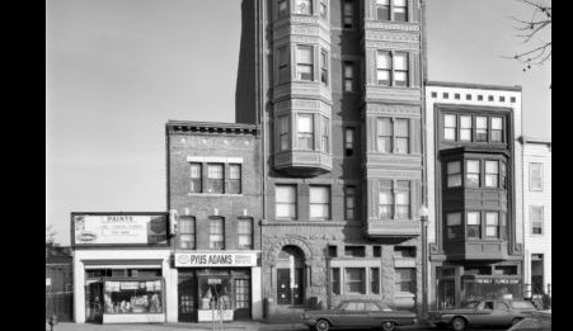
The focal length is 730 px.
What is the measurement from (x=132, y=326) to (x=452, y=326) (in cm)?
1161

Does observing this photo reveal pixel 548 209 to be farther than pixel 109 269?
Yes

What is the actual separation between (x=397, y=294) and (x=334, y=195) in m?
4.92

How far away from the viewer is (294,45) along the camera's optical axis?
2980cm

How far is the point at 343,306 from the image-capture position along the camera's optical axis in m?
24.2

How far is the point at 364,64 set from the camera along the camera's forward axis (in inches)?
1222

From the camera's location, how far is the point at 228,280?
29477mm

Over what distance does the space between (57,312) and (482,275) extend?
17.5 meters

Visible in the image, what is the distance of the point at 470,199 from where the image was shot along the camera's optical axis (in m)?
32.5

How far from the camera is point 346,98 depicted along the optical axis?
3136cm

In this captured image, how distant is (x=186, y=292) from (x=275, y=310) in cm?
361

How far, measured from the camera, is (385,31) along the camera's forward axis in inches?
1220

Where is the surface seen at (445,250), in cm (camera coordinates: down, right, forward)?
(381, 713, 3283)

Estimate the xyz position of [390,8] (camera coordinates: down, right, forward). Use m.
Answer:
(-6.85, 4.53, 31.13)

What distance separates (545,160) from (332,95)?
12016 millimetres

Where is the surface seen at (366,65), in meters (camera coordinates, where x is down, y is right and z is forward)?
(-4.29, 3.42, 30.78)

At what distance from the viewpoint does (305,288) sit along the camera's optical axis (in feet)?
99.5

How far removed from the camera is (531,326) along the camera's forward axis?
35.4ft

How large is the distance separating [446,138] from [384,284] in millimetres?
7363
